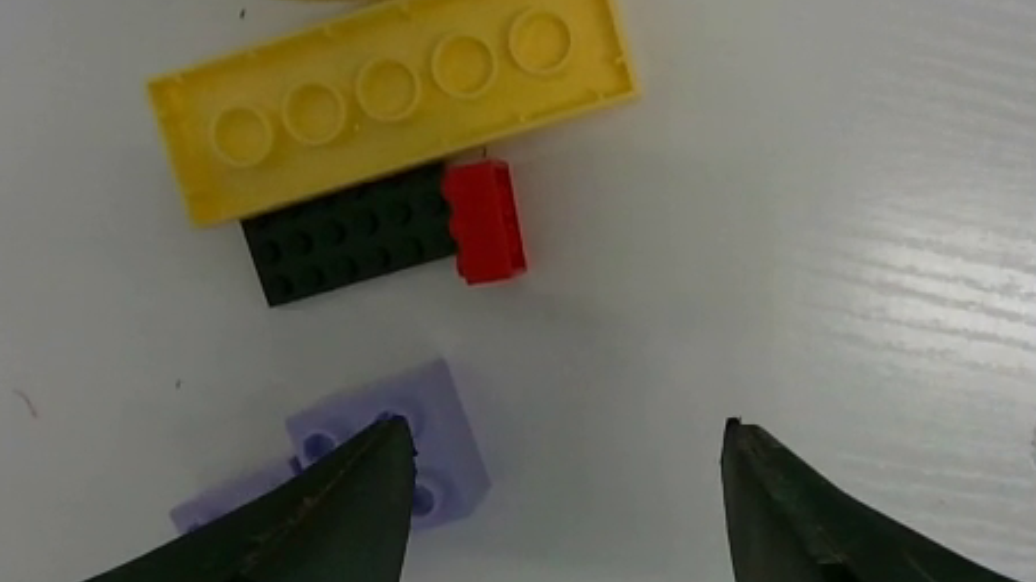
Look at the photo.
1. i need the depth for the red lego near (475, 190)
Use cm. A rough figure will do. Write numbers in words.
Eighteen centimetres
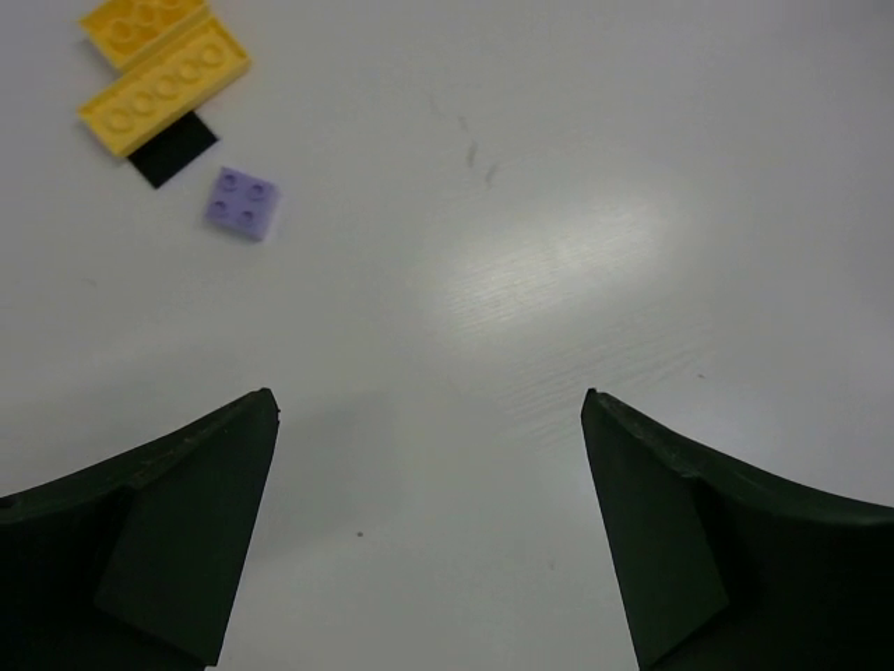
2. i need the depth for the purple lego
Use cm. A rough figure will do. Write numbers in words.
Thirty-one centimetres
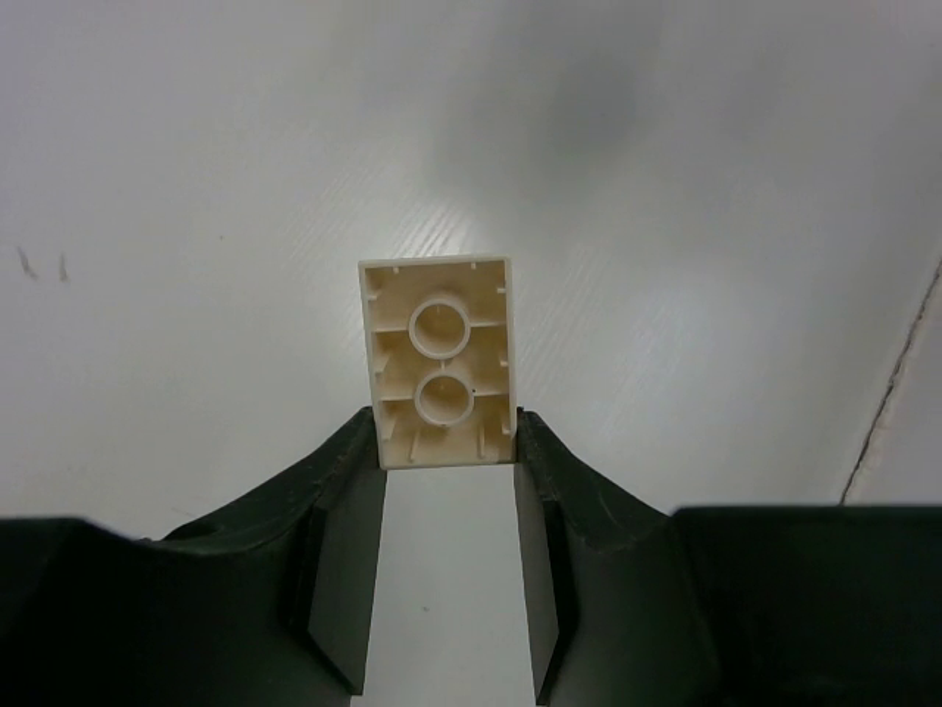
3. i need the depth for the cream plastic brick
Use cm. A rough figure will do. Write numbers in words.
Twelve centimetres
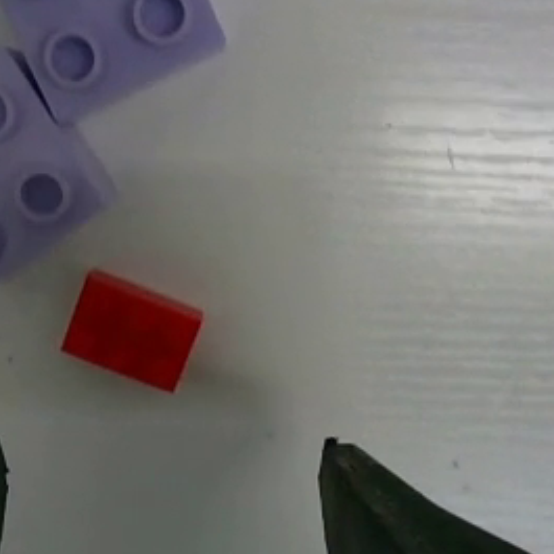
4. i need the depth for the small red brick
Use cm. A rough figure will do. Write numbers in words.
Sixteen centimetres
